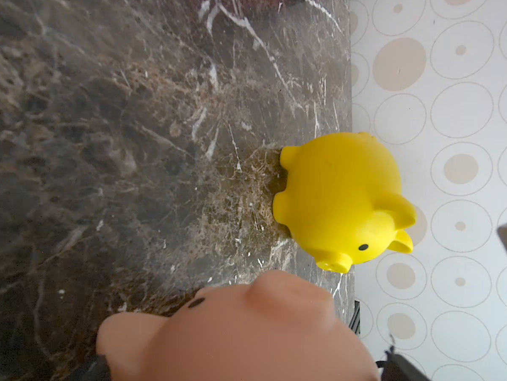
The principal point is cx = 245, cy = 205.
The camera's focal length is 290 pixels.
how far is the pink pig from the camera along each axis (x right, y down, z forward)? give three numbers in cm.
[0.1, 4.3, 7.7]

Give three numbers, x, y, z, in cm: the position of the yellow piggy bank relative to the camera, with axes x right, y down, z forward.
[7.6, -0.2, 22.1]

